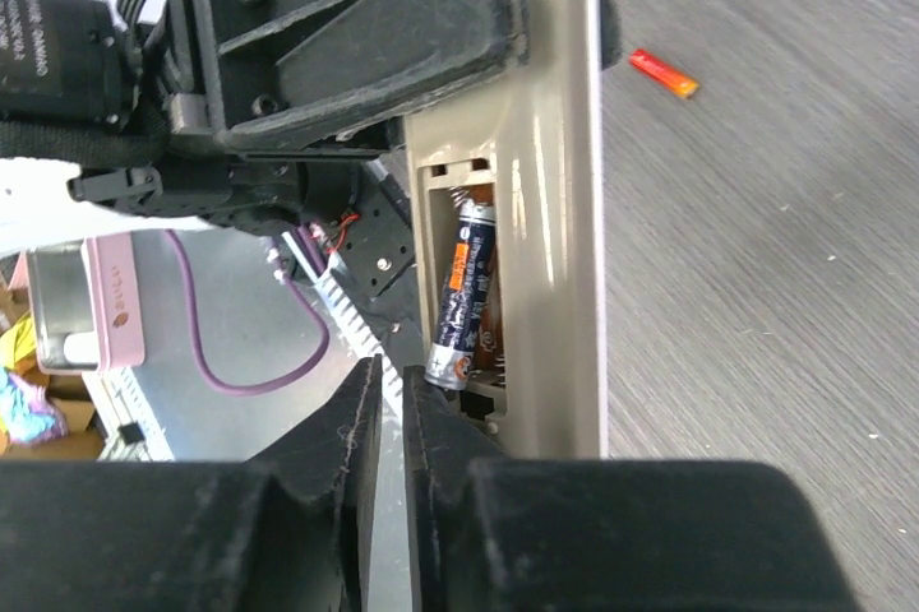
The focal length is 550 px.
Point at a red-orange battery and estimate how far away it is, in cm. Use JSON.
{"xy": [663, 72], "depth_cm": 31.9}
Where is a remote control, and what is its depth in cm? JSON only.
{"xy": [560, 230], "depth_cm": 10.7}
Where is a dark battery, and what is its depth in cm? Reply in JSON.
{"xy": [462, 287], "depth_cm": 13.0}
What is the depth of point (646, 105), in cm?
33.3
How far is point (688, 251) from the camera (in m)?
0.328
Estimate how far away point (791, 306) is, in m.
0.300
